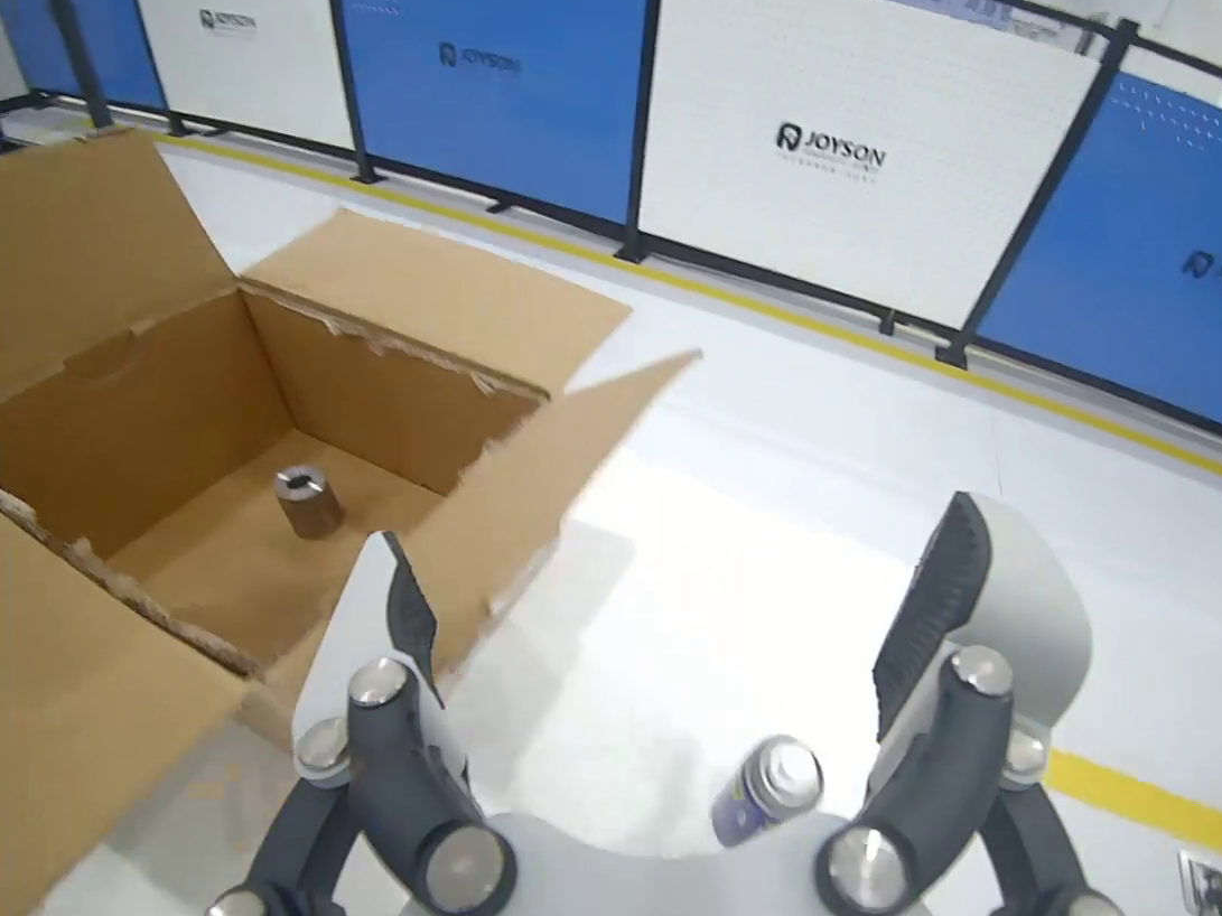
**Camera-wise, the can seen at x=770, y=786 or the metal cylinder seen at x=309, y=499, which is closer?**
It looks like the can is nearer.

